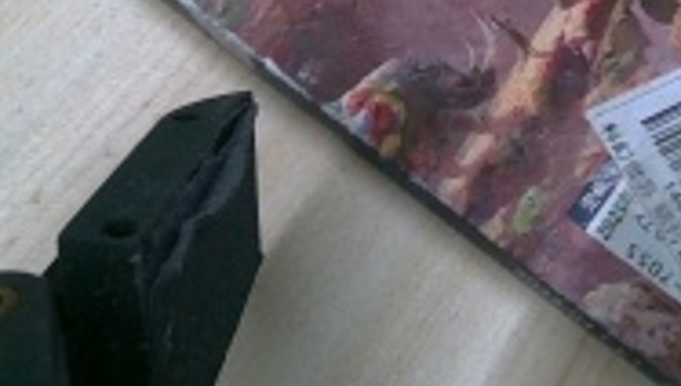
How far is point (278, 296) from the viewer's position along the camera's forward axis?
112 mm

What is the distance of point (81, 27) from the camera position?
0.414ft

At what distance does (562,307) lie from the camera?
0.112 meters

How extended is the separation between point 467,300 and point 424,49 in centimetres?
3.9

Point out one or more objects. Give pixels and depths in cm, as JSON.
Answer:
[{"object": "barcode label", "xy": [653, 169], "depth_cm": 11.8}]

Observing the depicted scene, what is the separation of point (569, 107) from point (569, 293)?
0.029m

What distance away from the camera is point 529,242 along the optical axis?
115mm

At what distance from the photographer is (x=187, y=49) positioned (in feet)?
0.411

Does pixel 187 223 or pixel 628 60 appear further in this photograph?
pixel 628 60

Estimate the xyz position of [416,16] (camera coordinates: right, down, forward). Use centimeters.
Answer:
(1.2, -2.8, 12.3)

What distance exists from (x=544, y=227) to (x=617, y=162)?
0.016 meters

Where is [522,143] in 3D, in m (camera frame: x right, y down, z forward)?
(0.028, -0.008, 0.119)

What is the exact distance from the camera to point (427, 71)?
0.121 meters

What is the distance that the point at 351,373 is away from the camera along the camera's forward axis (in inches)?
4.30

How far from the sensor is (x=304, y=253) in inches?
4.51

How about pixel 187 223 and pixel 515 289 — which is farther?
pixel 515 289
